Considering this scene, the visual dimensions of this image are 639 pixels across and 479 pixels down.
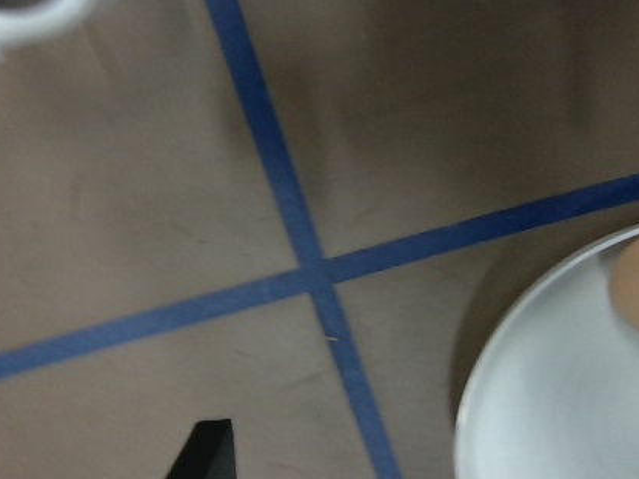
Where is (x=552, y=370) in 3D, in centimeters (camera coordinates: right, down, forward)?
(8.8, 5.0, 26.5)

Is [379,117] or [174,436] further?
[174,436]

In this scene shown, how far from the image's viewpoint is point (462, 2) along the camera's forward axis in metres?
0.221

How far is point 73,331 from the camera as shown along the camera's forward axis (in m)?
0.270

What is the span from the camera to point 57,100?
0.238 metres

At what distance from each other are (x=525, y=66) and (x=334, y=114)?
65 millimetres

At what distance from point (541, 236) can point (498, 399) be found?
66mm

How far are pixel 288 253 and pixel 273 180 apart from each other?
1.08 inches

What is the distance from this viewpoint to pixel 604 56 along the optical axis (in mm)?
225

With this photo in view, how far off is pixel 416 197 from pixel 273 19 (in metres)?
0.076

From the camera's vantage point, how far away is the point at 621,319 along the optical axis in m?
0.257

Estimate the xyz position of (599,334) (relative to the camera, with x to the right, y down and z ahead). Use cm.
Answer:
(10.4, 3.6, 25.9)

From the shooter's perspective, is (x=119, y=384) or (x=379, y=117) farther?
(x=119, y=384)

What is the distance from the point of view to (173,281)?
10.28 inches

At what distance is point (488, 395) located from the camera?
0.880 ft

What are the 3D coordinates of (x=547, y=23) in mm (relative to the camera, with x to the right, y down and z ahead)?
(73, -70, 222)

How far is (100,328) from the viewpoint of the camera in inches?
10.60

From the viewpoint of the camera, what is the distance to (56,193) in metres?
0.250

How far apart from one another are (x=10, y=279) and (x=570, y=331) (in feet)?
0.666

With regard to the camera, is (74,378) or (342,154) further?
(74,378)

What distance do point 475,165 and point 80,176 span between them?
0.134 metres
